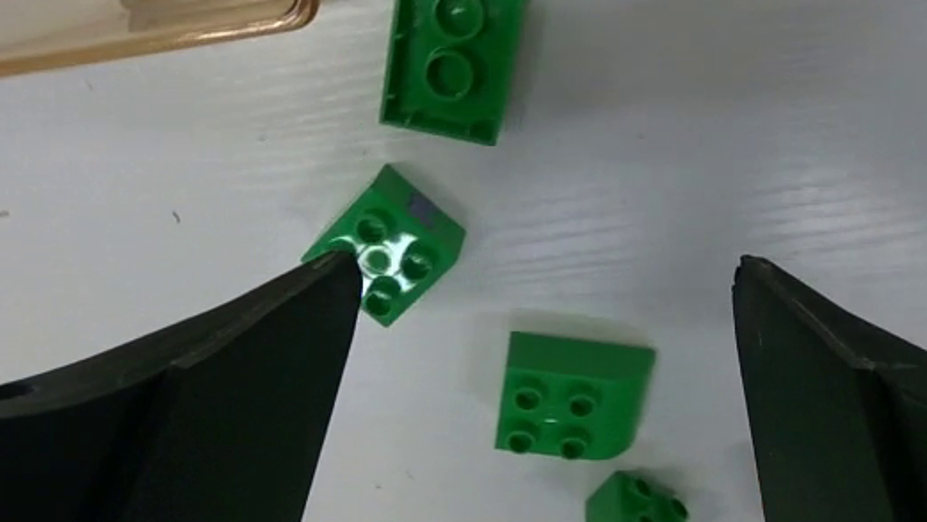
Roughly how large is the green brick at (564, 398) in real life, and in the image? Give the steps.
Real size ≈ 4.5 cm
Endpoints: (502, 390), (641, 408)
Apparent size = √((641 - 502)² + (408 - 390)²) = 140 px
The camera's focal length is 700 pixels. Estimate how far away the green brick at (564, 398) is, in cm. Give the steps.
Distance = focal length × real size / apparent size = 700 × 4.5 / 140 = 22.5 cm
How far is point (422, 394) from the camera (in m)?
0.23
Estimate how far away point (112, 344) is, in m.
0.23
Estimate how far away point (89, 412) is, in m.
0.07
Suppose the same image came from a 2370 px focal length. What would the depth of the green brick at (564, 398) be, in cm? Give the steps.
Distance = focal length × real size / apparent size = 2370 × 4.5 / 140 = 76.2 cm
